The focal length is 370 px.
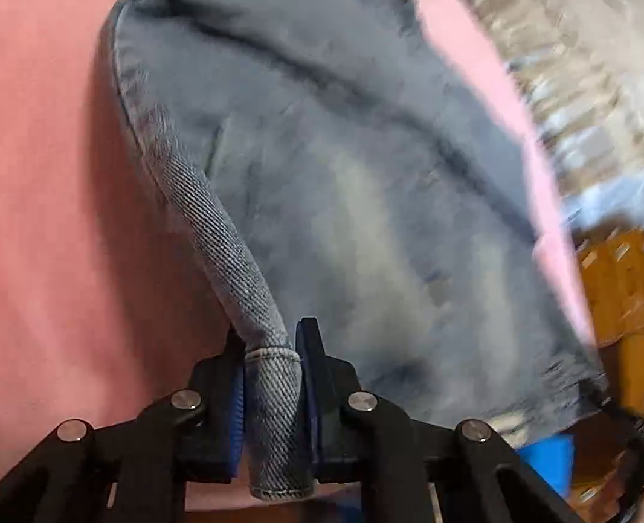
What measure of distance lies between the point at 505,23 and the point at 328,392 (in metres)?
1.872

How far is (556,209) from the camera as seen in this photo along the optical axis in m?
0.707

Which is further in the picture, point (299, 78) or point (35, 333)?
point (299, 78)

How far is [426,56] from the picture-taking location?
0.465 meters

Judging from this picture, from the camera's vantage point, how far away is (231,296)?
9.8 cm

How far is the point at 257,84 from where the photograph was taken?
0.217m

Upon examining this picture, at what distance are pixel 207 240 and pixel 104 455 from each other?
6.6 centimetres

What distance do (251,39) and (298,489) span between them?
0.263 meters

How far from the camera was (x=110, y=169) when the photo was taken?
5.57 inches

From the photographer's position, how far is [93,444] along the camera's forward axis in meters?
0.058

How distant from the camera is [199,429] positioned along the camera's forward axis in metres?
0.068

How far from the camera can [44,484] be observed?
0.144 feet

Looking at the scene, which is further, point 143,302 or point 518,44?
point 518,44

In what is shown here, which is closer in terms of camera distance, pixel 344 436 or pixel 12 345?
pixel 344 436

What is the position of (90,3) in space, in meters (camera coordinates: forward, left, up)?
(0.151, 0.134, 0.157)

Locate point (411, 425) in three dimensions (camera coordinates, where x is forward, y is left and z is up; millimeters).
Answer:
(71, -19, -34)

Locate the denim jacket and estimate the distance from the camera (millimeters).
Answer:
[329,164], 233 millimeters

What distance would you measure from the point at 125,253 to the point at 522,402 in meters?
0.397
